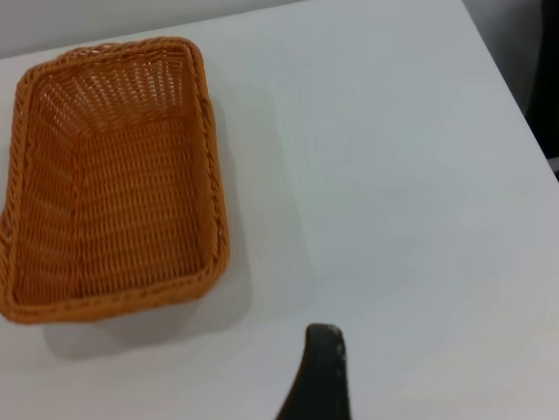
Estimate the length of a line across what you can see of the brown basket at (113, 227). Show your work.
Physical size ≈ 19.4 cm
Edge pixels: (7, 193), (218, 168)
Size in pixels = √((218 − 7)² + (193 − 168)²) = 212 px
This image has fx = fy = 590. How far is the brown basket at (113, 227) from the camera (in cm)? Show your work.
Depth = focal length × physical size ÷ size in pixels = 590 × 19.4 ÷ 212 = 54.0 cm
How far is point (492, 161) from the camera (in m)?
0.604
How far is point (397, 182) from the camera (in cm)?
60.2
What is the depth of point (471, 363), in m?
0.497
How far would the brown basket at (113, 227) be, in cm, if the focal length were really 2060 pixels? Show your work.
Depth = focal length × physical size ÷ size in pixels = 2060 × 19.4 ÷ 212 = 188.5 cm
